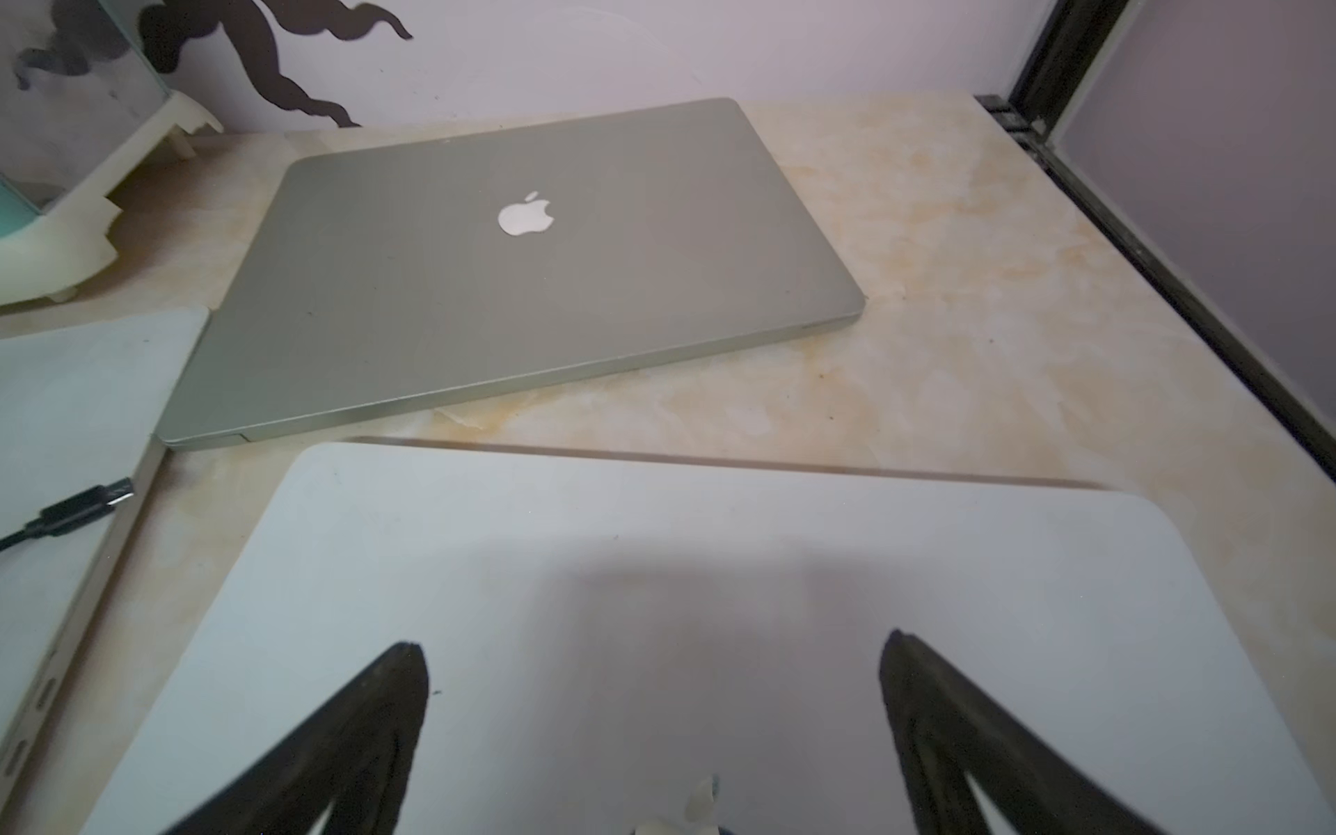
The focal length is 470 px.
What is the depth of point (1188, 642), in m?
0.135
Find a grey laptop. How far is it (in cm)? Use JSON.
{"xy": [521, 303], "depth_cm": 22.8}
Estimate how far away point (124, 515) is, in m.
0.174
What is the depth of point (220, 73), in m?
0.370
